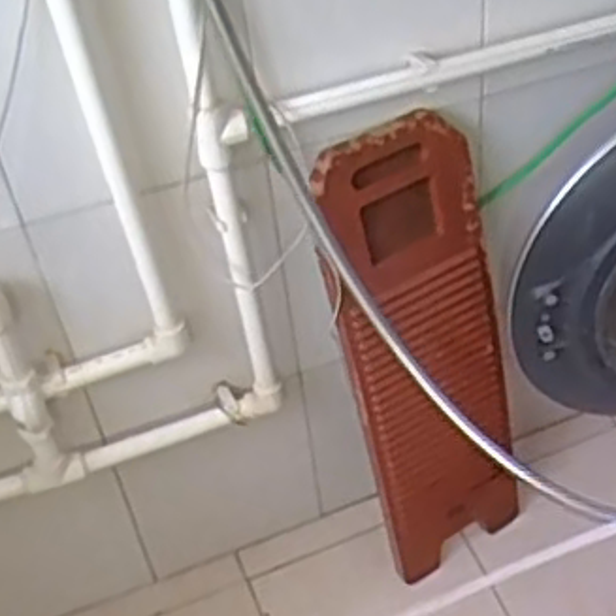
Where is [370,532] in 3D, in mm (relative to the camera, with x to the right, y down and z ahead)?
(89, 315, 1478)

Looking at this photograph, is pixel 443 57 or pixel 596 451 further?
pixel 596 451

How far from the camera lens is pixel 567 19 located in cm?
112.7

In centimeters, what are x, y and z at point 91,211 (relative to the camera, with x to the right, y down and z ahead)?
(-21.2, -9.4, 108.3)

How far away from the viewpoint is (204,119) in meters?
1.030

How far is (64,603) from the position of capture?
4.953 feet

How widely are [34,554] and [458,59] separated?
875mm

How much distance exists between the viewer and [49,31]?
953 millimetres

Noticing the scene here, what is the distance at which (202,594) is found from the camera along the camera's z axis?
1462mm

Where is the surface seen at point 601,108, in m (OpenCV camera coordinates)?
(0.347, -0.235, 1.229)

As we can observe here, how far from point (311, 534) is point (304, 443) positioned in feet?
0.481

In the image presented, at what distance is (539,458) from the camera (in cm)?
157.8

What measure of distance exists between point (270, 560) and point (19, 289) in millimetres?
590

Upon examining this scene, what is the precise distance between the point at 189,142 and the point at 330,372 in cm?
41.7

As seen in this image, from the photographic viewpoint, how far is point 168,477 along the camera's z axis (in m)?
1.459

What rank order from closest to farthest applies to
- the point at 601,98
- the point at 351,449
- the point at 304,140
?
1. the point at 304,140
2. the point at 601,98
3. the point at 351,449

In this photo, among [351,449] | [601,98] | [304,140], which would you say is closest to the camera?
[304,140]

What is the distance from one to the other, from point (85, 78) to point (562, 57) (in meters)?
0.493

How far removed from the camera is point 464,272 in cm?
123.2

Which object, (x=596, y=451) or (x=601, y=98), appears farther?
(x=596, y=451)

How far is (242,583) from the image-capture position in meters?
1.470

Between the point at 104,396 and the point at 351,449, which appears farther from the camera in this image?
the point at 351,449

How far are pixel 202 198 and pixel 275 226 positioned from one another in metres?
0.089
